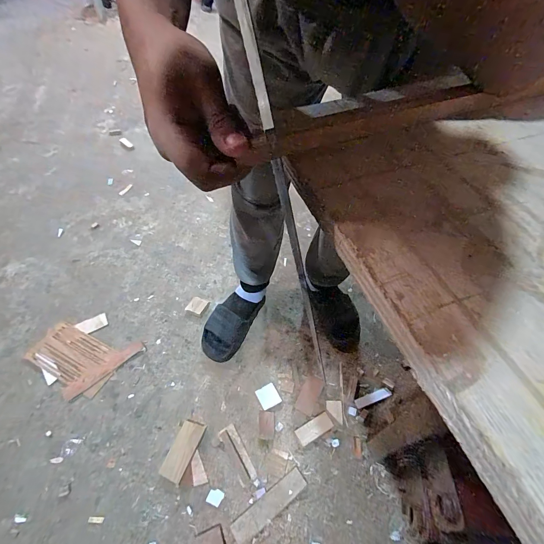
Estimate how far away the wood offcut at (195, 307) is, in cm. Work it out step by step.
Opposite edges: (189, 302), (206, 309)
True size ≈ 5.7 cm
Size in pixels = √((206 - 189)² + (309 - 302)²) = 18 px
Focal length ≈ 300 px
Depth = focal length × true size / size in pixels = 300 × 5.7 / 18 = 95.0 cm
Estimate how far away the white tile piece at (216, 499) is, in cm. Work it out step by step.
Opposite edges: (219, 489), (211, 505)
True size ≈ 4.0 cm
Size in pixels = √((219 - 211)² + (505 - 489)²) = 18 px
Depth = focal length × true size / size in pixels = 300 × 4.0 / 18 = 66.7 cm
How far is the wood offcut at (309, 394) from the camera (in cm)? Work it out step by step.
Opposite edges: (309, 376), (309, 417)
True size ≈ 10.8 cm
Size in pixels = 417 - 376 = 41 px
Depth = focal length × true size / size in pixels = 300 × 10.8 / 41 = 79.0 cm
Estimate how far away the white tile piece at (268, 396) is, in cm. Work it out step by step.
Opposite edges: (262, 386), (273, 407)
True size ≈ 6.1 cm
Size in pixels = √((273 - 262)² + (407 - 386)²) = 24 px
Depth = focal length × true size / size in pixels = 300 × 6.1 / 24 = 76.2 cm
